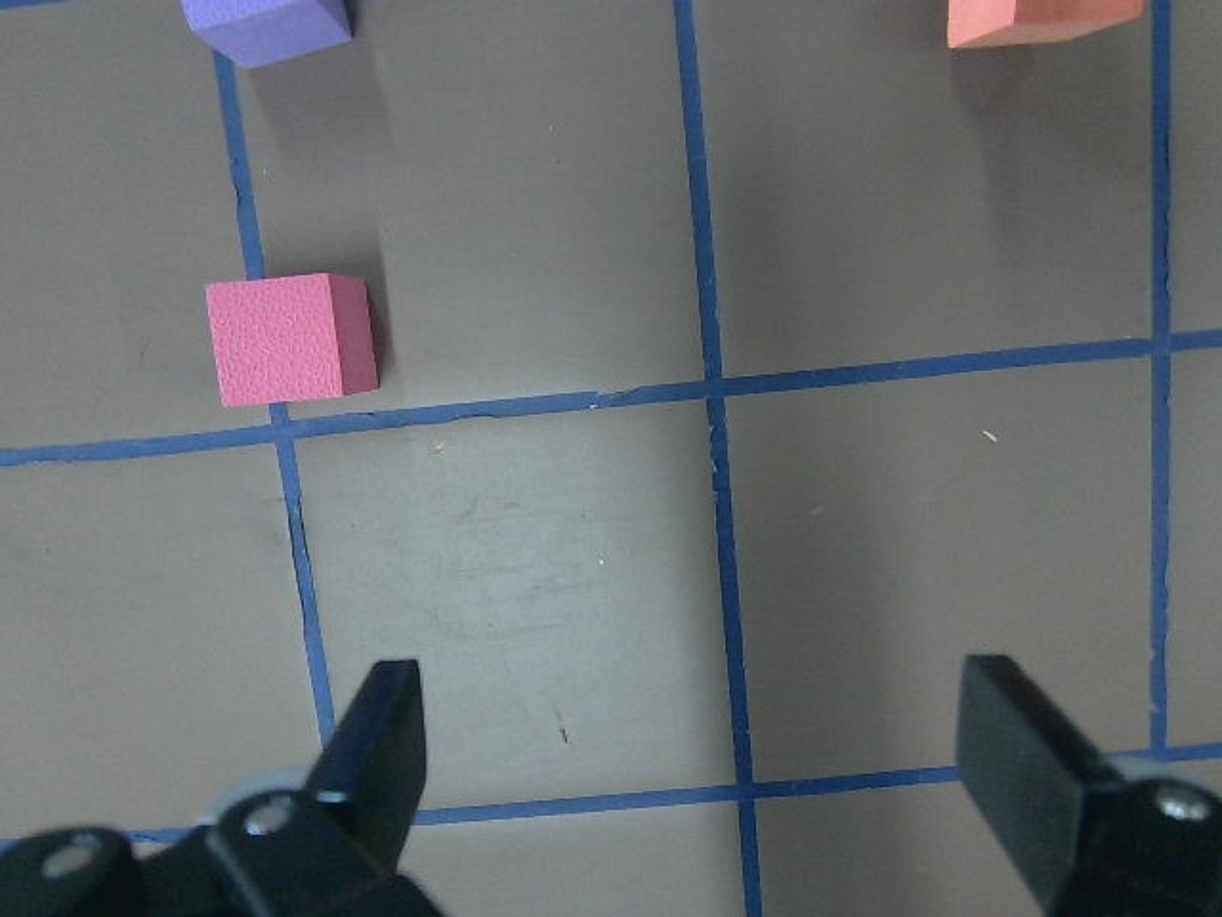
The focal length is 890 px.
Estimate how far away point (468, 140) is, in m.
0.466
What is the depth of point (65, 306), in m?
0.484
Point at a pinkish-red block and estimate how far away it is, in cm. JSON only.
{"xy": [291, 335], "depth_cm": 42.5}
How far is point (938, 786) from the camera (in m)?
0.522
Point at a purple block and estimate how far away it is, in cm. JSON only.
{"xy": [256, 33], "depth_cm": 42.3}
